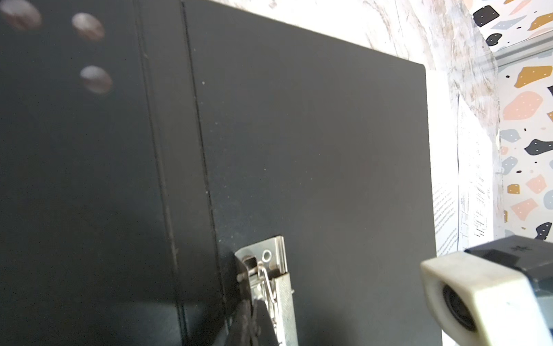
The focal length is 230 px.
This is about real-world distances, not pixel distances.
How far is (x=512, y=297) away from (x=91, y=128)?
146 mm

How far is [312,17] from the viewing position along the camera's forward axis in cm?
15.0

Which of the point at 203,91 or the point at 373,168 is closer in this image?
the point at 203,91

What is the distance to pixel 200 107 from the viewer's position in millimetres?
92

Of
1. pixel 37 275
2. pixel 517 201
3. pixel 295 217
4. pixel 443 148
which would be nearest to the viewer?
pixel 37 275

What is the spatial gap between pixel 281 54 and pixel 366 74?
0.085 metres

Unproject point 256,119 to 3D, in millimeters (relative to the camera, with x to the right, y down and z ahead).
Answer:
(-10, -24, 111)

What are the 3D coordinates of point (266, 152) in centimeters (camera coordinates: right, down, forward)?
(-0.6, -0.9, 11.3)

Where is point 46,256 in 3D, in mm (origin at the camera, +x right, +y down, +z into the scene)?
(-65, 22, 58)

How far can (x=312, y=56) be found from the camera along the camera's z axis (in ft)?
0.465

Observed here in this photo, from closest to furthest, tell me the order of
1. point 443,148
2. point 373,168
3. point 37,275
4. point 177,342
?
point 37,275, point 177,342, point 373,168, point 443,148

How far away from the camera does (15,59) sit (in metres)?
0.057

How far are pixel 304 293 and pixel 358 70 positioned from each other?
0.477 ft

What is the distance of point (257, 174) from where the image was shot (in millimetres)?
108

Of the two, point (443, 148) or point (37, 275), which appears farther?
point (443, 148)

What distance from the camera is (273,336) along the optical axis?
69mm

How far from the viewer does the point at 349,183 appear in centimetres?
15.7

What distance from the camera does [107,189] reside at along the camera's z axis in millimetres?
69

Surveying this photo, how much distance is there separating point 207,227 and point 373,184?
13.3cm

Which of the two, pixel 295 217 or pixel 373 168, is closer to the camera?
pixel 295 217

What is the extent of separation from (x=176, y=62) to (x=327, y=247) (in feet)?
0.384

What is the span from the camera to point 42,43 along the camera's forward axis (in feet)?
0.200

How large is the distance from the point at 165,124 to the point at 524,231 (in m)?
0.762
